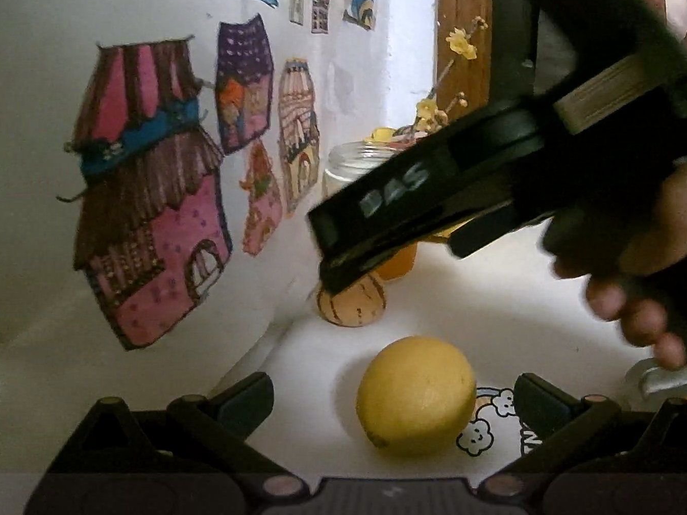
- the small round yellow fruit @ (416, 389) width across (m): 0.054
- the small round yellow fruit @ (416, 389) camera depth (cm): 15.9
